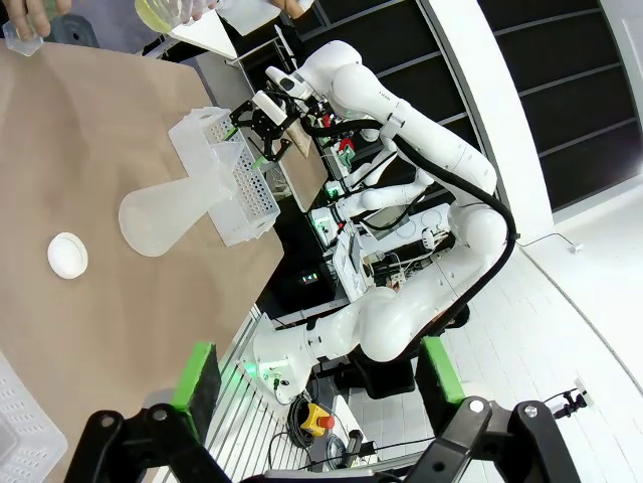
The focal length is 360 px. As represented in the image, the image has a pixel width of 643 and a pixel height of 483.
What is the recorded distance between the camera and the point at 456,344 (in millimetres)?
3510

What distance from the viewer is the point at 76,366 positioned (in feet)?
1.027

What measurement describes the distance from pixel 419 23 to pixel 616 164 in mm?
3713

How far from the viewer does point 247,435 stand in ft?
2.479

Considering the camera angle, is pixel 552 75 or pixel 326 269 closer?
pixel 326 269

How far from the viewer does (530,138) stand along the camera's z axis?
4.233 m

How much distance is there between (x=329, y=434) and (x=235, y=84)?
4.208m

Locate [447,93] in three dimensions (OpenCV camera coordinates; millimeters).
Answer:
(1778, -2149, 4520)

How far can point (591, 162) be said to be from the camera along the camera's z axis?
168.48 inches

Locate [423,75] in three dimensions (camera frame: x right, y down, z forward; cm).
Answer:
(143.3, -236.9, 448.9)

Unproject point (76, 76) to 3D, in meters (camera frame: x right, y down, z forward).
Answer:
(-0.382, -0.269, 0.435)

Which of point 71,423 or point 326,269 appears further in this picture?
point 326,269

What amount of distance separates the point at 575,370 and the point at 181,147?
320.8 cm

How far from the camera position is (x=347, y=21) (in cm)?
437.5

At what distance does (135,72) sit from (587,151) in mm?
5775

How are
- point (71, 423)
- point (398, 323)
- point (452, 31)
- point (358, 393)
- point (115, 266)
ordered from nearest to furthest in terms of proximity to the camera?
point (71, 423)
point (115, 266)
point (398, 323)
point (358, 393)
point (452, 31)

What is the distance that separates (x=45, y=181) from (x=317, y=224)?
170.3cm

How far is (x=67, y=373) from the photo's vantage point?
0.298 metres

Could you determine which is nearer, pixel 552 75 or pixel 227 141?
pixel 227 141

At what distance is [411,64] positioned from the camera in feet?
14.618

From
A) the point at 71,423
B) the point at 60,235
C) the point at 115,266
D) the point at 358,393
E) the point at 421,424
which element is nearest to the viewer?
the point at 71,423

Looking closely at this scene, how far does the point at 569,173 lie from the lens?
4.416m

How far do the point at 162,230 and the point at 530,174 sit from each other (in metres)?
5.106
